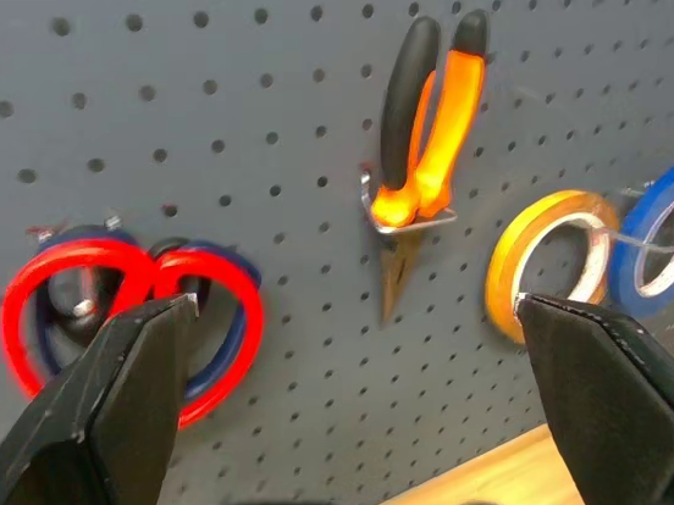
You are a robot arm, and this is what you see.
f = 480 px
Identify whichever of the red scissors near (138, 283) and the surface at (171, 216) lies farther from the camera.
[A] the red scissors near (138, 283)
[B] the surface at (171, 216)
-> [B]
How far would I have to move to get from the red scissors near (138, 283) to the surface at (83, 33) in a straight line?
[A] 5.8 inches
[B] 3.6 inches
[C] 2.3 inches
-> [B]
Depth ordering question: the surface at (384, 383) in front of the surface at (79, 44) relative to the camera?
[A] No
[B] Yes
-> [A]
Taking depth into account, what's the distance between the surface at (670, 3) and the surface at (384, 383)?
[A] 11.4 inches
[B] 5.3 inches
-> [A]
how far away is the surface at (358, 386) from the camera in this shot
[A] 5.9 inches
[B] 12.1 inches
-> [B]
